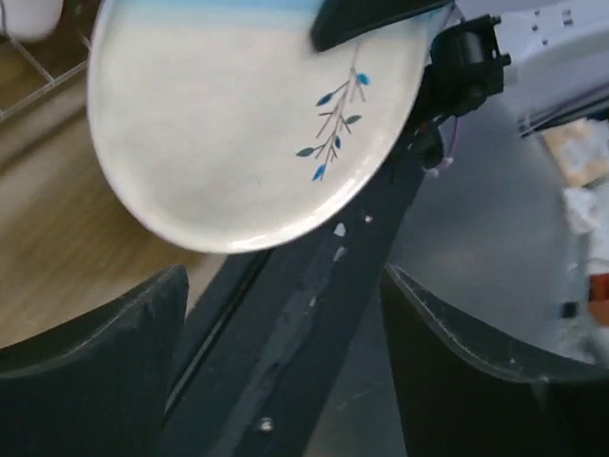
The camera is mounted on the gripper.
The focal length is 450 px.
Q1. From the jaws, how far left or right is the plate at <236, 137>?
A) left 2.7 centimeters
B) right 2.7 centimeters
A1. A

Q2. Compute the distance along the gripper's forward axis from the finger tips to the plate at <236, 137>.
A) 9.8 centimeters
B) 6.3 centimeters
A2. A

